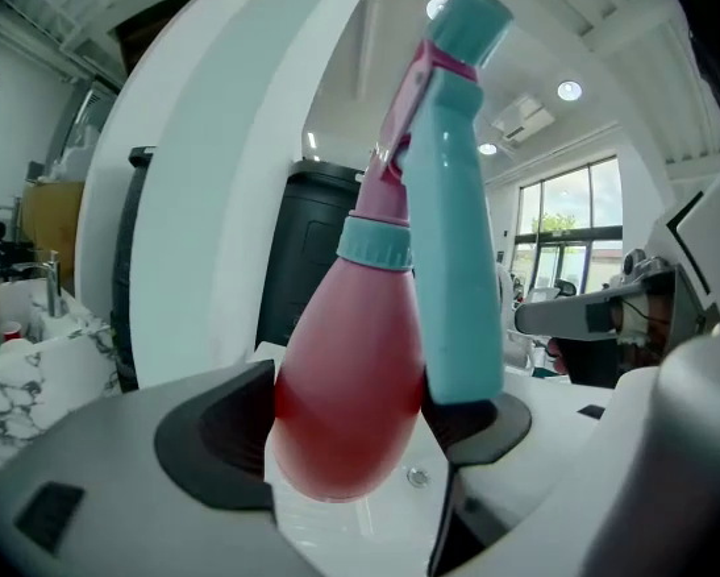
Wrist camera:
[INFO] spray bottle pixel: 352,370
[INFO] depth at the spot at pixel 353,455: 6.9 cm
